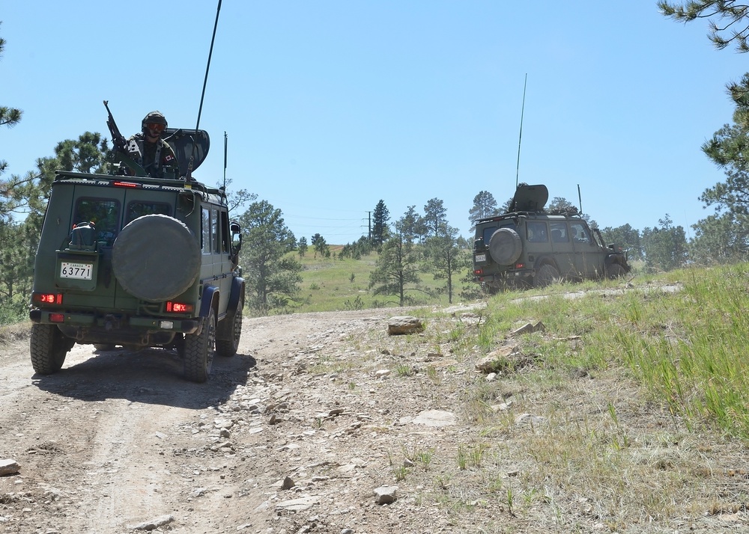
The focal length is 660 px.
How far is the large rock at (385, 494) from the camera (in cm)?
390.0
